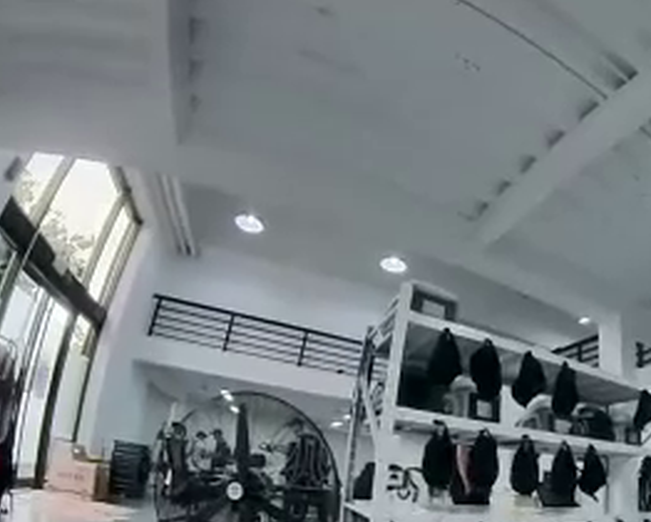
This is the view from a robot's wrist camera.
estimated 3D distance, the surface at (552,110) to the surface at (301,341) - 6.23m
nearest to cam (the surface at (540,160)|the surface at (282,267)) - the surface at (540,160)
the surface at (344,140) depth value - 2.40m
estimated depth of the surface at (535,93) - 1.69m
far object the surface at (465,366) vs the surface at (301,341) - the surface at (301,341)
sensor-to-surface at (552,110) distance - 1.72m
